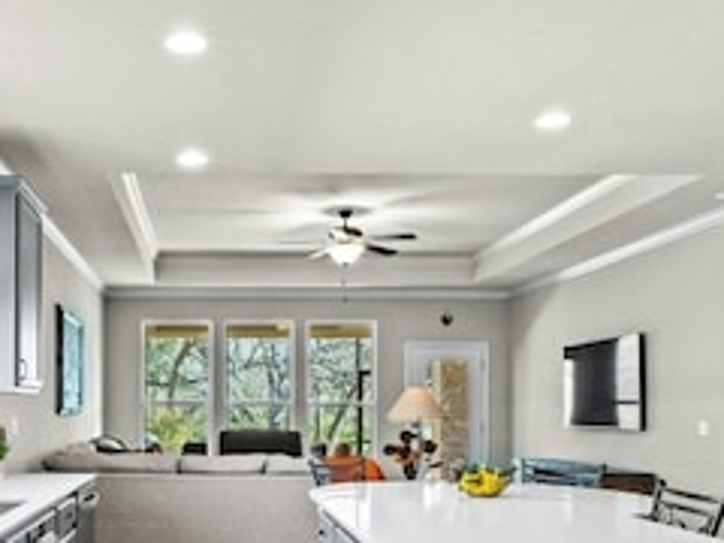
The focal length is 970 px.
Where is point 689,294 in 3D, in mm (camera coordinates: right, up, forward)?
(2352, -206, 7668)

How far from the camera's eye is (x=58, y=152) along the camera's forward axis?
5041 mm

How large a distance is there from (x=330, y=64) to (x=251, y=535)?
135 inches

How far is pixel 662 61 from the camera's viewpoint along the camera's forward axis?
414cm

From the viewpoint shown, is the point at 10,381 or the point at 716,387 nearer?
the point at 10,381

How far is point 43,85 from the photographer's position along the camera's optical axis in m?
4.00

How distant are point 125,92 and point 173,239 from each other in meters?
5.18

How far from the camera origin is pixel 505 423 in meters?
11.4

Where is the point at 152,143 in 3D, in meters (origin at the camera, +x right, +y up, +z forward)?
(-1.08, 0.65, 4.98)

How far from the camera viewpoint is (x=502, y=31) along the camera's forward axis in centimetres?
375

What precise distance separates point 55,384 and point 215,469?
5.35ft

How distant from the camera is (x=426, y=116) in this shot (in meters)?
4.75

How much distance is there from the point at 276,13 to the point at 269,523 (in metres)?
3.77

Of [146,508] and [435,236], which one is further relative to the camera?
[435,236]

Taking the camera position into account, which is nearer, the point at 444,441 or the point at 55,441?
the point at 55,441

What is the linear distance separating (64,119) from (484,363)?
302 inches

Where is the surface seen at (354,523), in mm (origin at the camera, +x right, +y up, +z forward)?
(-28, -790, 3005)

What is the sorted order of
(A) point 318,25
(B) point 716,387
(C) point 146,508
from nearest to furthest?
(A) point 318,25 → (C) point 146,508 → (B) point 716,387

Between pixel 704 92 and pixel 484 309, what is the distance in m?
7.06

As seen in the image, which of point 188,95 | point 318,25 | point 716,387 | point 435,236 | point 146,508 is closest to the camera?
point 318,25

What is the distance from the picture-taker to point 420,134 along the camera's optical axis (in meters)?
5.04

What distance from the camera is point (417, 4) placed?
11.3 feet

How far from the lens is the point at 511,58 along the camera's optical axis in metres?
4.03
